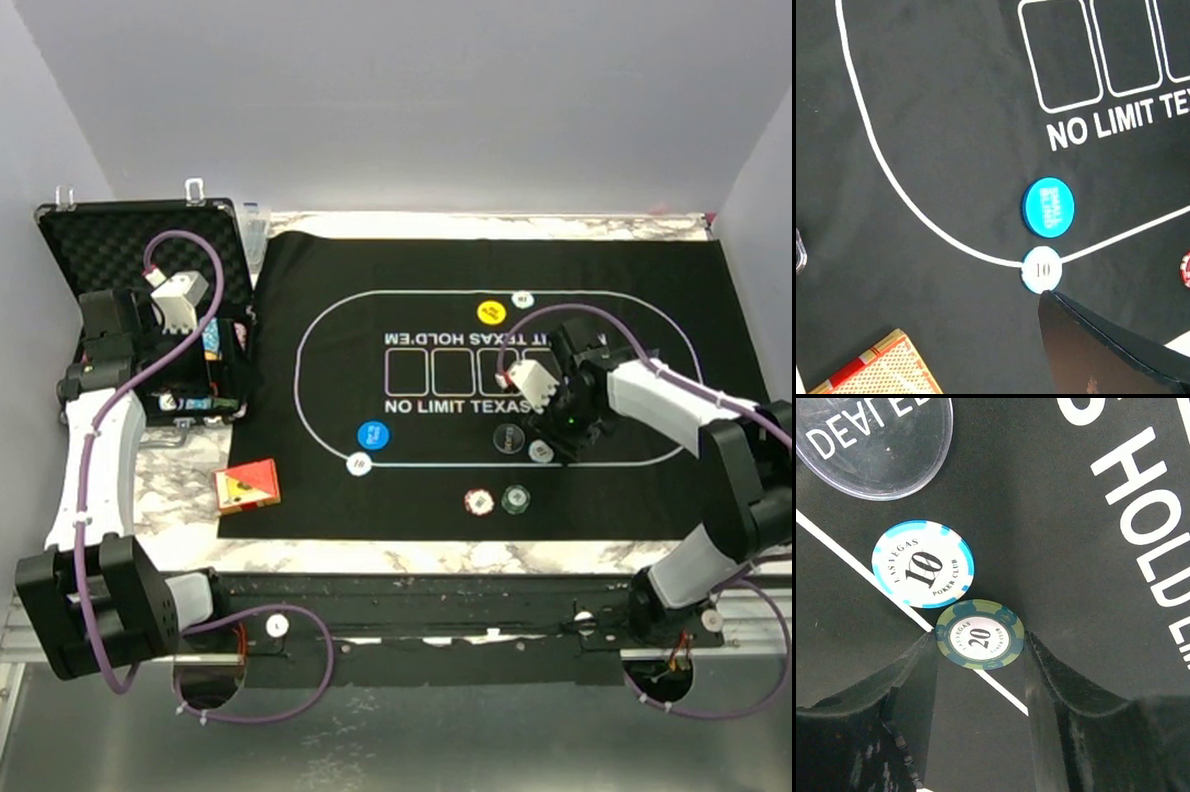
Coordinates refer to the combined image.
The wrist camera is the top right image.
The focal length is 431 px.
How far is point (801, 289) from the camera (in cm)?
29.1
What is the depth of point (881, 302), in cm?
31.3
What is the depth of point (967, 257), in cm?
33.8
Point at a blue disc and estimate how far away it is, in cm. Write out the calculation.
Position in the image: (1048, 206)
Opposite edges: (1048, 177), (1048, 238)
Apparent size = 238 - 177 = 61 px
Actual size: about 5.0 cm
Depth = focal length * actual size / apparent size = 431 * 5.0 / 61 = 35.3 cm
